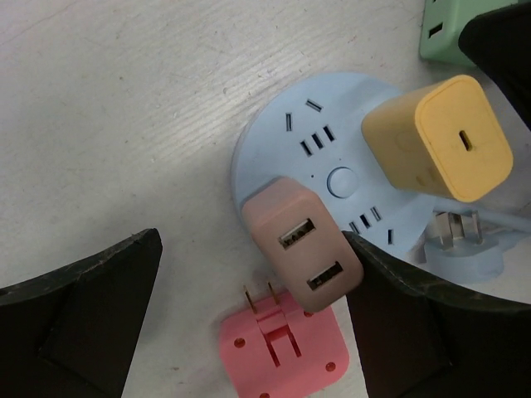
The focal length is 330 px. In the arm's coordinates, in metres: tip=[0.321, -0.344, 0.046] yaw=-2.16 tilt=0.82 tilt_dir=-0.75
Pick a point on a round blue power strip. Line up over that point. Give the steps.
Round blue power strip: at (304, 138)
Going straight down, the gripper lands at: (247, 238)
Gap right in the picture ≈ 0.026 m
Gap up in the picture ≈ 0.045 m
Picture right, in the arm's axes = (cos(yaw), sin(yaw)) = (cos(-2.16), sin(-2.16)) = (-0.556, -0.831)
Picture up, in the arm's axes = (-sin(yaw), cos(yaw)) = (0.831, -0.556)
Move = gap right × picture right + gap up × picture up = 0.026 × (-0.556, -0.831) + 0.045 × (0.831, -0.556) = (0.023, -0.047) m
Goal = tip + move = (0.321, -0.344) + (0.023, -0.047) = (0.344, -0.391) m
Distance to move = √(0.023² + (-0.047)²) = 0.052 m
Lined up before the move (within 0.02 m)? 0.052 ≥ 0.02, so no
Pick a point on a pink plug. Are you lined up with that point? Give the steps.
Pink plug: at (280, 351)
Going straight down, the gripper lands at: (247, 238)
Gap right in the picture ≈ 0.019 m
Gap up in the picture ≈ -0.065 m
Picture right, in the arm's axes = (cos(yaw), sin(yaw)) = (cos(-2.16), sin(-2.16)) = (-0.556, -0.831)
Picture up, in the arm's axes = (-sin(yaw), cos(yaw)) = (0.831, -0.556)
Move = gap right × picture right + gap up × picture up = 0.019 × (-0.556, -0.831) + (-0.065) × (0.831, -0.556) = (-0.065, 0.020) m
Goal = tip + move = (0.321, -0.344) + (-0.065, 0.020) = (0.256, -0.324) m
Distance to move = √((-0.065)² + 0.020²) = 0.068 m
Lined up (within 0.02 m)? 0.068 ≥ 0.02, so no
